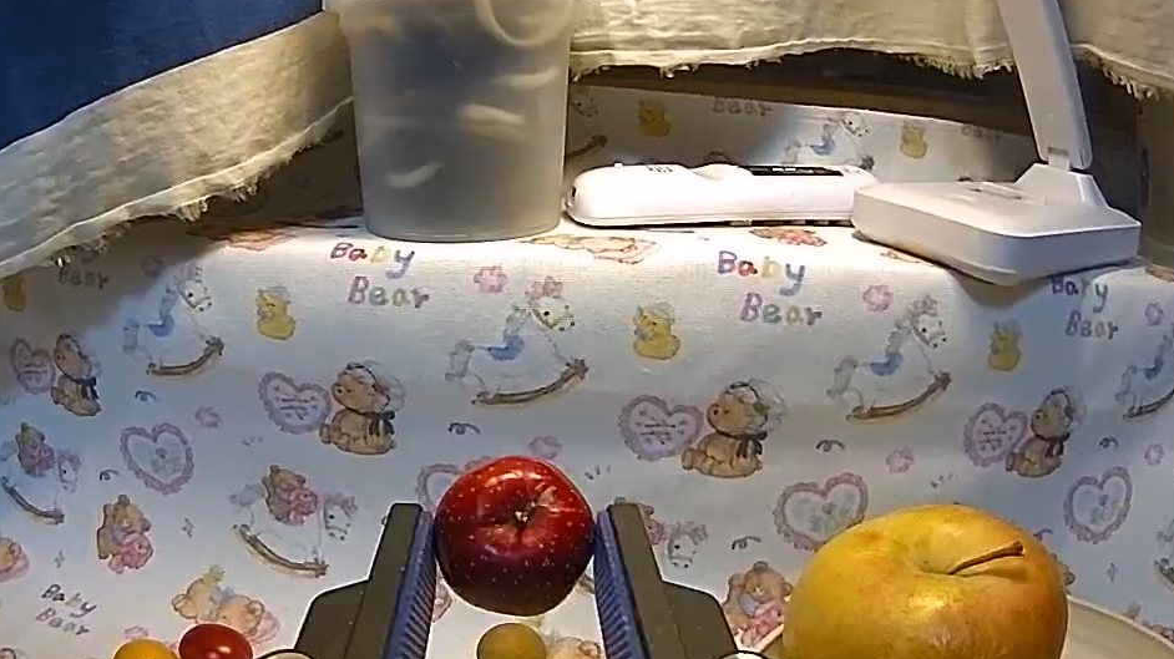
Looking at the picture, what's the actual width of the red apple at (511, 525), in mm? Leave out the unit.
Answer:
25
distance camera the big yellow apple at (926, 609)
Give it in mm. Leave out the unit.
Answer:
167
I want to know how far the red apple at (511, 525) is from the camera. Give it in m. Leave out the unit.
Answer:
0.116
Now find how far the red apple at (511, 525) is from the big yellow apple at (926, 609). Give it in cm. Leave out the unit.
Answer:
12.6
